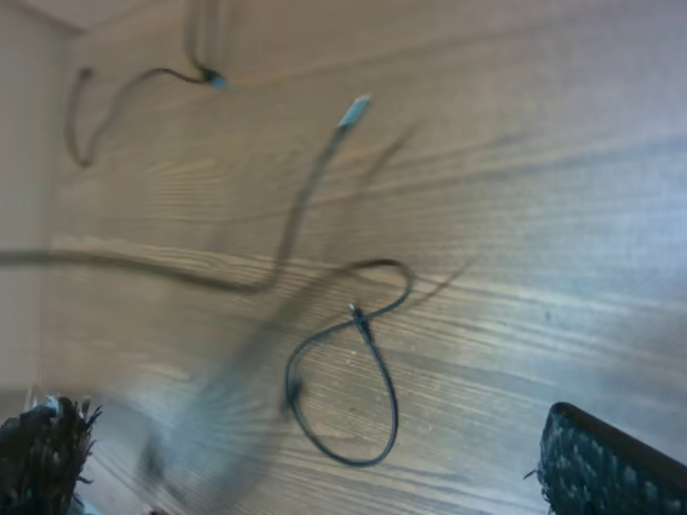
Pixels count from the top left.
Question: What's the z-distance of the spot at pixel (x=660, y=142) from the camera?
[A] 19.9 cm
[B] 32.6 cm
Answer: B

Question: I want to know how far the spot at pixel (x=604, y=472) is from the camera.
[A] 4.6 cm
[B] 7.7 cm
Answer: B

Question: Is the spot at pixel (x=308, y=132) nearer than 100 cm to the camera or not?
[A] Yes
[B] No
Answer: A

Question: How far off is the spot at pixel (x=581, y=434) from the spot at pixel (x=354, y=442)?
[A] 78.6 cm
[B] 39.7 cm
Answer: B

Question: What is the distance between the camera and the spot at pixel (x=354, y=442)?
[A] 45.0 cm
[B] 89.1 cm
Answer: A

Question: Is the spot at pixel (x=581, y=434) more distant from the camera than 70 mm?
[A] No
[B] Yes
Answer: B

